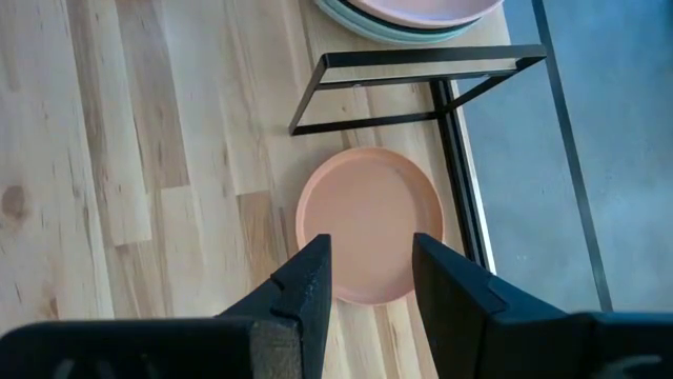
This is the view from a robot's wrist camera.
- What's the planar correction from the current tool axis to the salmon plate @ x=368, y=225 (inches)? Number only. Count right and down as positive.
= [0.8, 5.2]
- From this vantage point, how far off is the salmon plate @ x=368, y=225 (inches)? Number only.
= 16.5
